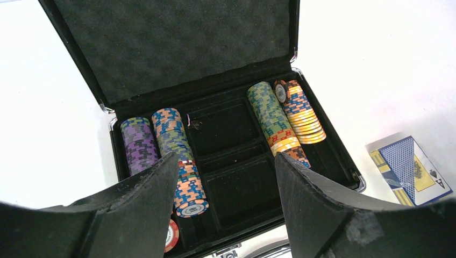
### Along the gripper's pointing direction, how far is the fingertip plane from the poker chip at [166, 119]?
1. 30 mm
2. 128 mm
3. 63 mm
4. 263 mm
2

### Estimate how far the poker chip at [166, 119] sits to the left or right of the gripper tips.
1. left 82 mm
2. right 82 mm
1

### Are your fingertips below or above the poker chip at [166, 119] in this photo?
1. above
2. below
2

